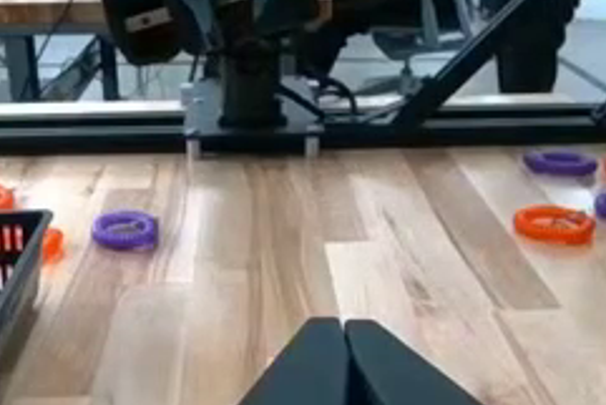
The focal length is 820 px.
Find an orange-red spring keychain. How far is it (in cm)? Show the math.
Position in the image: (556, 225)
Edges: (513, 221), (594, 228)
Size in the image = sqrt((594 - 513)^2 + (228 - 221)^2) = 81 px
Physical size ≈ 5.5 cm
Distance from the camera = focal length * physical size / size in the image = 820 * 5.5 / 81 = 55.7 cm
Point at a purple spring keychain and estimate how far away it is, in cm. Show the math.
Position in the image: (126, 227)
Edges: (94, 231), (157, 231)
Size in the image = 157 - 94 = 63 px
Physical size ≈ 4.6 cm
Distance from the camera = focal length * physical size / size in the image = 820 * 4.6 / 63 = 59.9 cm
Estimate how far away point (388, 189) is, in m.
0.66
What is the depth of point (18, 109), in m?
0.82
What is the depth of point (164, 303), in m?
0.49
